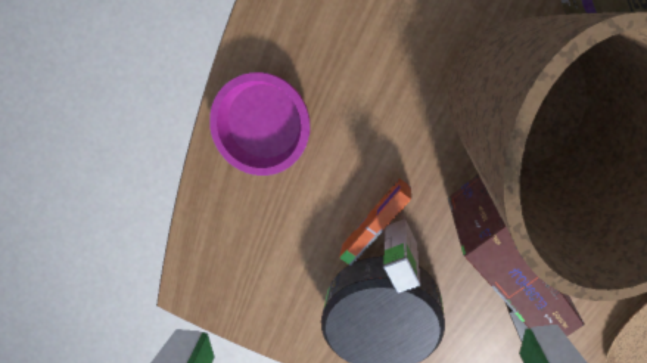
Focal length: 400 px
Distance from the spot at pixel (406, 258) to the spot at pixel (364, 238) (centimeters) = 3.9
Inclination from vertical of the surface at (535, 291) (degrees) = 90
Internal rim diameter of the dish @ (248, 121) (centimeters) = 5.4
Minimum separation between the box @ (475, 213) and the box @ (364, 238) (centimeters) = 2.5
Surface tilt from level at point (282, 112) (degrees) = 0
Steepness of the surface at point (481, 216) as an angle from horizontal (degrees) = 90
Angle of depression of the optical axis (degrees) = 67
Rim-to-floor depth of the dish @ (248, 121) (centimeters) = 1.1
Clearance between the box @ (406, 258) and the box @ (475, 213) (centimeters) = 3.1
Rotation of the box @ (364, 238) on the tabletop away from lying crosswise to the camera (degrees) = 55
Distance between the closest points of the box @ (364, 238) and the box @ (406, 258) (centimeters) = 0.5
